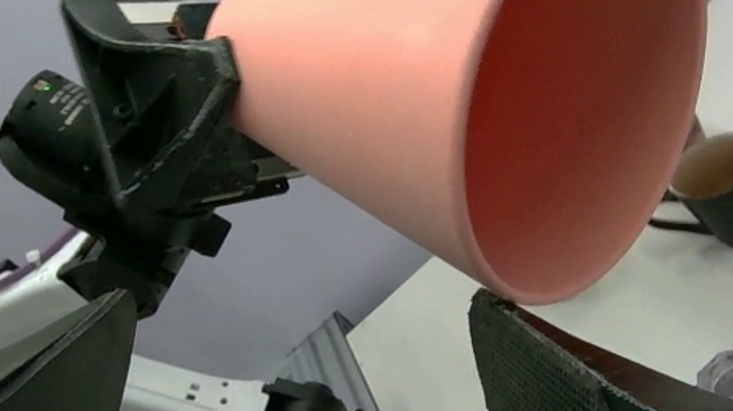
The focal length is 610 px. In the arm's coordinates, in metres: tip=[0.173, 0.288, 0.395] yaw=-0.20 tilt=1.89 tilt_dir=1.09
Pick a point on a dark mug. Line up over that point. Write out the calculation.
Dark mug: pixel (729, 187)
Going straight down, the gripper lands: below the image
Offset right in the image ≈ 0.179 m
Offset up in the image ≈ 0.285 m
Image right, in the arm's axes = (cos(yaw), sin(yaw)) = (cos(-0.20), sin(-0.20)) = (0.980, -0.199)
Image up, in the arm's axes = (-sin(yaw), cos(yaw)) = (0.199, 0.980)
Move = offset right × image right + offset up × image up = 0.179 × (0.980, -0.199) + 0.285 × (0.199, 0.980) = (0.232, 0.244) m
New position = tip + move = (0.173, 0.288) + (0.232, 0.244) = (0.405, 0.532) m
Length of the move = √(0.232² + 0.244²) = 0.337 m
Lined up to begin with (within 0.02 m)? 0.337 ≥ 0.02, so no
